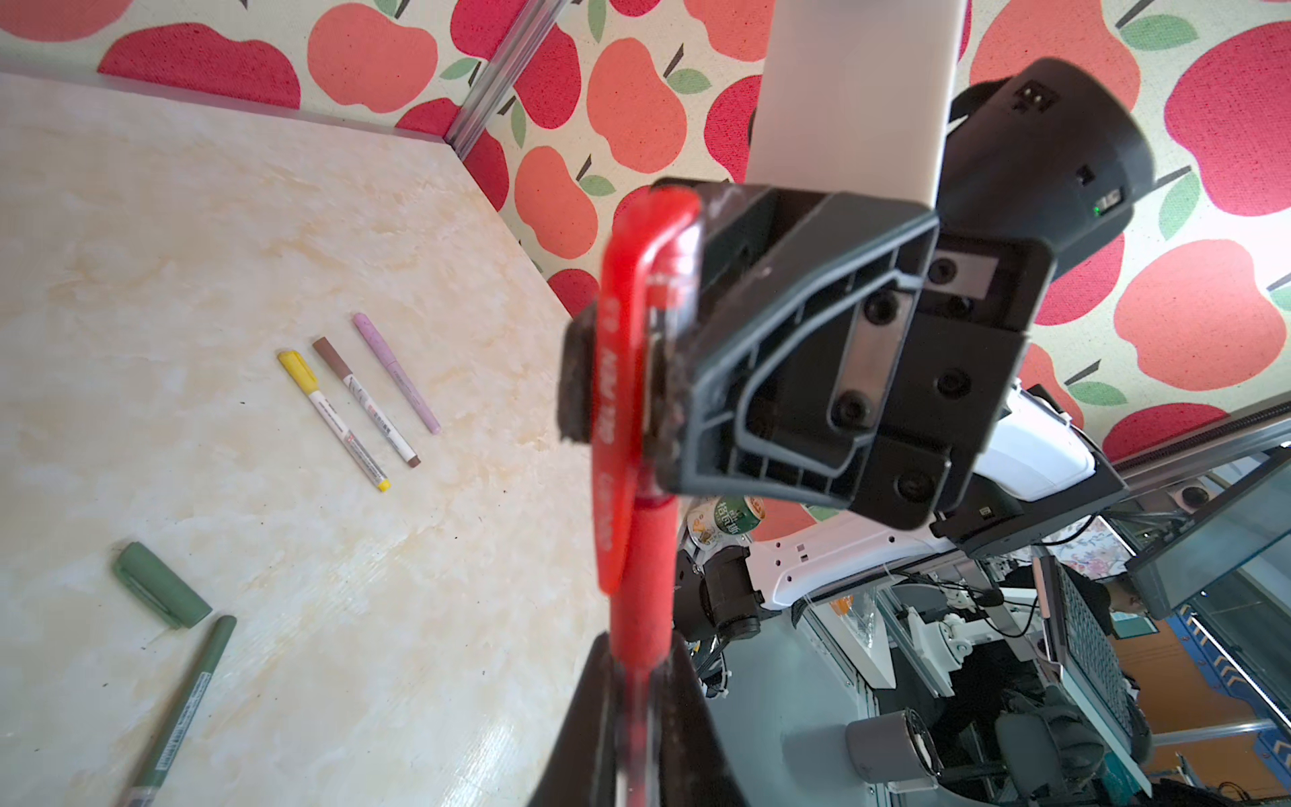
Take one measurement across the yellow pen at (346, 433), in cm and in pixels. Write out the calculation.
Actual span ≈ 14.1 cm
Opposite edges: (284, 351), (388, 488)
Span in the image = √((388 - 284)² + (488 - 351)²) = 172 px
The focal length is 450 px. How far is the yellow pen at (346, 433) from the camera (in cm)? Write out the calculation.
Distance from the camera = focal length × actual span / span in the image = 450 × 14.1 / 172 = 36.9 cm
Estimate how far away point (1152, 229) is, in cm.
55.1
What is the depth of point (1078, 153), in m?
0.138
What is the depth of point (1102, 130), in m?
0.134
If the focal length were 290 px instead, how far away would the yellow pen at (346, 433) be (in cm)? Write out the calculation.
Distance from the camera = focal length × actual span / span in the image = 290 × 14.1 / 172 = 23.8 cm
